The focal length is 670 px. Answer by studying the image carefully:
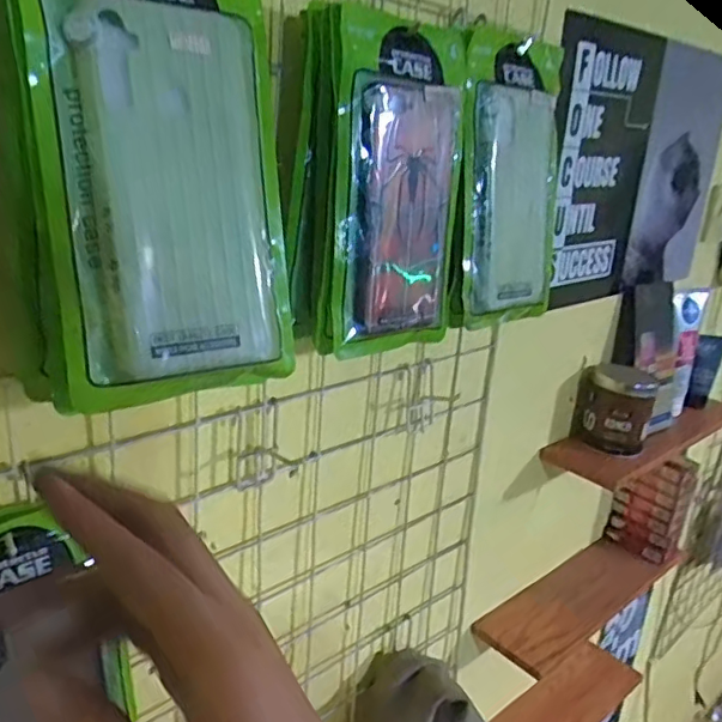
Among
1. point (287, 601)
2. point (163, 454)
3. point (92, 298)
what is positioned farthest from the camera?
point (287, 601)

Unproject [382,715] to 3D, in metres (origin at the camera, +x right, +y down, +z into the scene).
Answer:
(0.022, 0.357, 0.679)

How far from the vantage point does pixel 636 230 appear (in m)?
0.83

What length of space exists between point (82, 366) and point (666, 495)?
917mm

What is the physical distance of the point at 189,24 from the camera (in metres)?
0.30

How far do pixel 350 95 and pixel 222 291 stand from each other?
0.16 meters

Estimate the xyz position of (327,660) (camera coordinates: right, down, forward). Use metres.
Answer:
(-0.033, 0.295, 0.666)

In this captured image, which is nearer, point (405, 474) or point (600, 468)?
point (405, 474)

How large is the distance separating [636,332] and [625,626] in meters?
0.71

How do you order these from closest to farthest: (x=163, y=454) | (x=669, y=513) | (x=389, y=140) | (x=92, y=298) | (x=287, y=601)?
1. (x=92, y=298)
2. (x=389, y=140)
3. (x=163, y=454)
4. (x=287, y=601)
5. (x=669, y=513)

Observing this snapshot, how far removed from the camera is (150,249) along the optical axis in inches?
11.76

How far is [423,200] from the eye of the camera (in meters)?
0.45

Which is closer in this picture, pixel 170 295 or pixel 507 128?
pixel 170 295

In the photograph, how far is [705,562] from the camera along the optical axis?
1.48m

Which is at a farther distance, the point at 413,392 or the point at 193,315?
the point at 413,392

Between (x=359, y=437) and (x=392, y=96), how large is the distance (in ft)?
0.95

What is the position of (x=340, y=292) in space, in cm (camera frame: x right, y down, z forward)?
(-1.3, -4.3, 43.0)

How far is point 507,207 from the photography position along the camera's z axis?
19.63 inches

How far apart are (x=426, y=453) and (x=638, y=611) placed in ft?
2.86

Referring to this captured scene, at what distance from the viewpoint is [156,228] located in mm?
300

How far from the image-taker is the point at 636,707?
1571 millimetres

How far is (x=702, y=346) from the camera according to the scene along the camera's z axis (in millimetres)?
950

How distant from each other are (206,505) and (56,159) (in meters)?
0.29
